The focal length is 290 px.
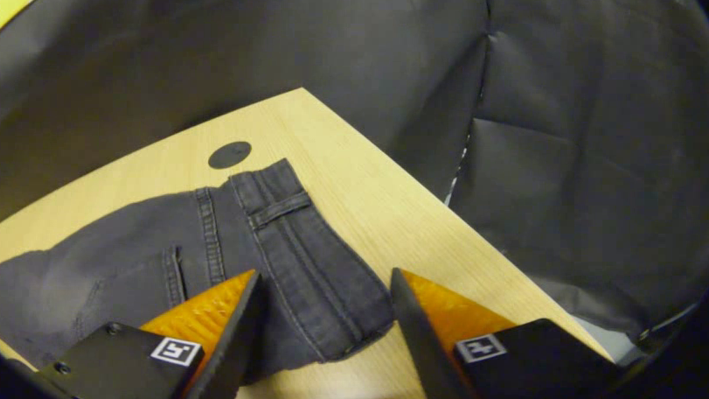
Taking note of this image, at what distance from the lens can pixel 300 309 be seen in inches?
5.21

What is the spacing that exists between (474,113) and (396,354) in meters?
0.59

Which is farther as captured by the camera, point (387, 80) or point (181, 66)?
point (387, 80)

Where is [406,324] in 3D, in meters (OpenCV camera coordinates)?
(0.024, 0.064, 0.115)

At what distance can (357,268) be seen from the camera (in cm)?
15.3

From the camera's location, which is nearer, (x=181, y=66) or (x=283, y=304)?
(x=283, y=304)

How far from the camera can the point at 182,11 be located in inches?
9.29

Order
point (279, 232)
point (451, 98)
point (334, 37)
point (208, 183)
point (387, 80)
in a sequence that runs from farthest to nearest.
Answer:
point (451, 98) → point (387, 80) → point (334, 37) → point (208, 183) → point (279, 232)

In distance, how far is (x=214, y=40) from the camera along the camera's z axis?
0.29 meters

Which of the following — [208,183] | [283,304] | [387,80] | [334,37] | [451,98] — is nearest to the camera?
[283,304]

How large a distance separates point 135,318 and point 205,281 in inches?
2.38

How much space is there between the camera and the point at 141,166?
0.30 m

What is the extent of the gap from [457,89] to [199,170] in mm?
473

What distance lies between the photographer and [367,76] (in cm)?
41.2

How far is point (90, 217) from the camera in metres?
0.23

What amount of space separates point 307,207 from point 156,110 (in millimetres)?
326

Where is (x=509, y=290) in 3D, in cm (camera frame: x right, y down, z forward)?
(8.1, 5.6, 12.4)

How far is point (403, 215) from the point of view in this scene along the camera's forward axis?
0.580 ft

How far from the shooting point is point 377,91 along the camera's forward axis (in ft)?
1.42

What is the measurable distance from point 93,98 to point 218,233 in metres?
0.34

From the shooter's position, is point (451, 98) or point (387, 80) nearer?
point (387, 80)

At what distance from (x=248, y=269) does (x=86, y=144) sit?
402mm

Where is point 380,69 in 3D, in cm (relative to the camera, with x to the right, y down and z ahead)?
(4.7, -23.5, 40.8)
